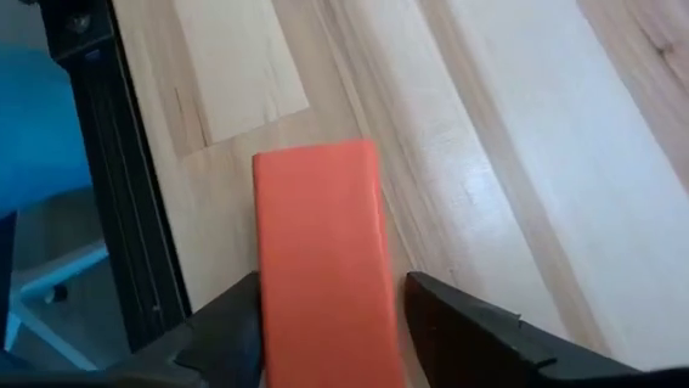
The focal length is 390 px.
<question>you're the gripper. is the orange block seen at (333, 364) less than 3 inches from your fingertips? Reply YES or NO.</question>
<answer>YES</answer>
